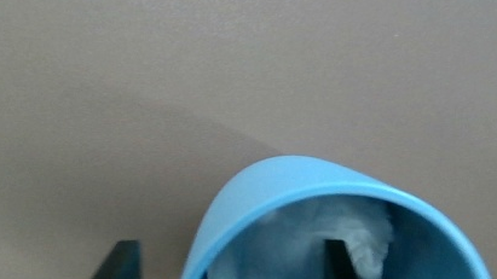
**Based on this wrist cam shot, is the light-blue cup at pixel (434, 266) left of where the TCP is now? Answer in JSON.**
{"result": false}

